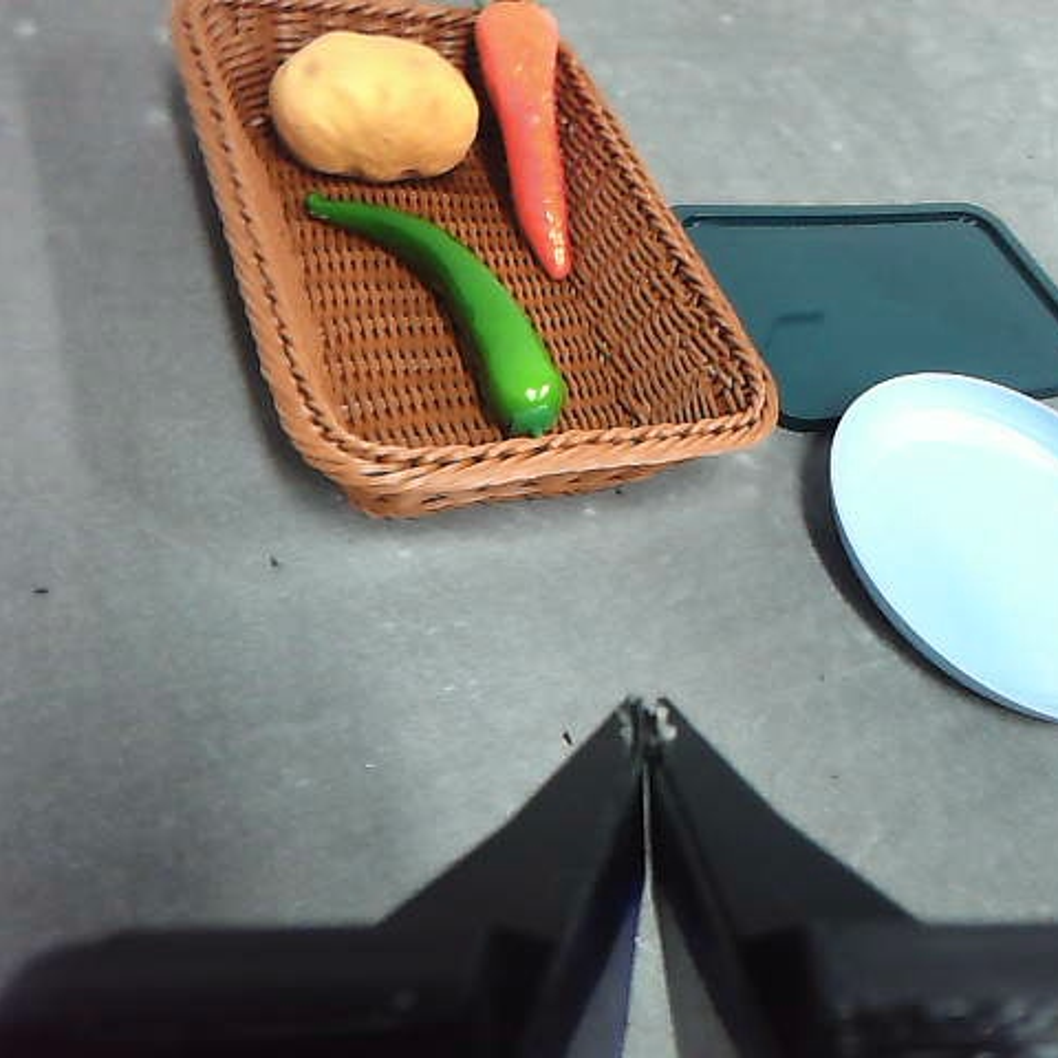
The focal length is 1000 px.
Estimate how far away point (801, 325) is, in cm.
54.6
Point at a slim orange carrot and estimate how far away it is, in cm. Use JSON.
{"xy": [527, 124], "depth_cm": 47.9}
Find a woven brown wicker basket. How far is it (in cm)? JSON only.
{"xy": [565, 446], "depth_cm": 35.6}
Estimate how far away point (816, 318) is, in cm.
55.4
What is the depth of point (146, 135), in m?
0.472
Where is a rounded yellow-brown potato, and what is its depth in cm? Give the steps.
Pixel: (373, 104)
Endpoints: (270, 96), (476, 119)
Span in the image = √((476 - 270)² + (119 - 96)²) = 207 px
Actual span ≈ 9.0 cm
Depth = focal length · actual span / span in the image = 1000 · 9.0 / 207 = 43.5 cm
